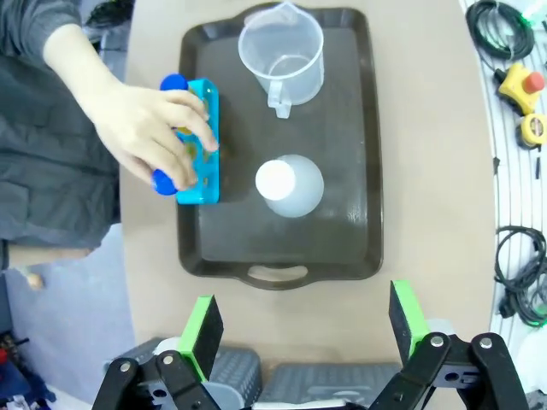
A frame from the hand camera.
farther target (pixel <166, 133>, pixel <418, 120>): Pixel <418, 120>.
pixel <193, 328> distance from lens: 0.115 m.
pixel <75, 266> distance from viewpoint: 1.598 m.
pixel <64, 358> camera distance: 1.676 m.
